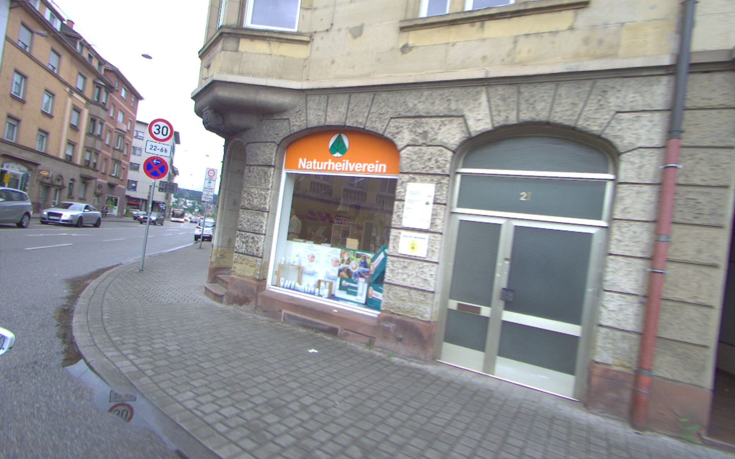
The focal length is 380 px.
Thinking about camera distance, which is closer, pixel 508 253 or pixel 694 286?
pixel 694 286

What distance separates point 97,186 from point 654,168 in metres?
52.4

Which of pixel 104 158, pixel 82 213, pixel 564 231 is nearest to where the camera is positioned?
pixel 564 231

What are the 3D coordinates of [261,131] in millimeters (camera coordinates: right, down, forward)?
(-1894, -1838, 6657)

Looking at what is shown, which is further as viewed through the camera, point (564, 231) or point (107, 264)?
point (107, 264)

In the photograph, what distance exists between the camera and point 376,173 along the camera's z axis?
230 inches

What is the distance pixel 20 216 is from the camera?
1639cm

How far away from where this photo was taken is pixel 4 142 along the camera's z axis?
26924 mm

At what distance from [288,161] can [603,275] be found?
504 centimetres

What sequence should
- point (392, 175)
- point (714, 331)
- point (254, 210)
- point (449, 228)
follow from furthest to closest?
1. point (254, 210)
2. point (392, 175)
3. point (449, 228)
4. point (714, 331)

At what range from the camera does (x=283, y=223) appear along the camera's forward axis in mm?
6851

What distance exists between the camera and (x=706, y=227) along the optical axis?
3811mm

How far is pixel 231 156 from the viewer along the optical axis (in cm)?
783

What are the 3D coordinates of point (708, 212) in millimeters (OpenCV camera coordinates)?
(3406, -268, 3792)

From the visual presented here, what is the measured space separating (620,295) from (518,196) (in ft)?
5.25

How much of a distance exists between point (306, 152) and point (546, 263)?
13.5 feet

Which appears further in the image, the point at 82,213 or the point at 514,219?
the point at 82,213

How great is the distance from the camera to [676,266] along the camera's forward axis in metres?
3.91

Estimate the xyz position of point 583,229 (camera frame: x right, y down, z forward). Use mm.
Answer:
(2612, -125, 4601)

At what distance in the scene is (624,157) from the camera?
418 centimetres

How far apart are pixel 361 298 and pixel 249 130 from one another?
11.6 ft

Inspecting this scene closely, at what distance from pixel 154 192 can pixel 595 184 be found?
3377 inches

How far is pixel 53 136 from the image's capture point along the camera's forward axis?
109 ft
